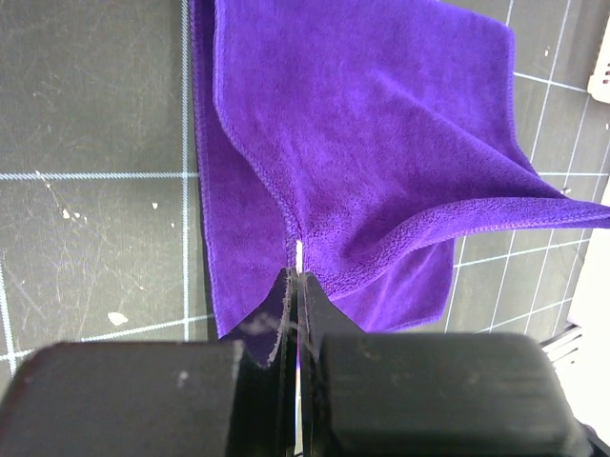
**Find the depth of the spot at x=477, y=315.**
About 19.5 inches

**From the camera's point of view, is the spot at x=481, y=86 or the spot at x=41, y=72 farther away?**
The spot at x=481, y=86

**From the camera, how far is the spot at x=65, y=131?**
About 8.2 inches

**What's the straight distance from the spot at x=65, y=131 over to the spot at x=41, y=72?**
About 1.2 inches

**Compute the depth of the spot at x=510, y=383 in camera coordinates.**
About 1.3 inches

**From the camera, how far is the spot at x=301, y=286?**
About 4.8 inches

